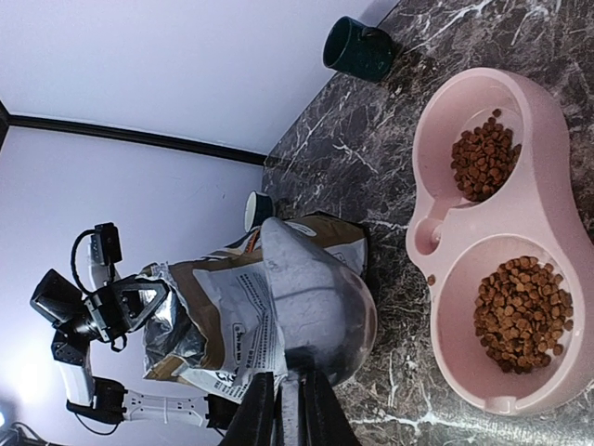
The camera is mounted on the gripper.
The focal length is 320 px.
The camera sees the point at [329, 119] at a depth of 61.7 cm.
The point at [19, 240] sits 72.3 cm from the camera.
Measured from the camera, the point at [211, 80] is 70.7 cm away.
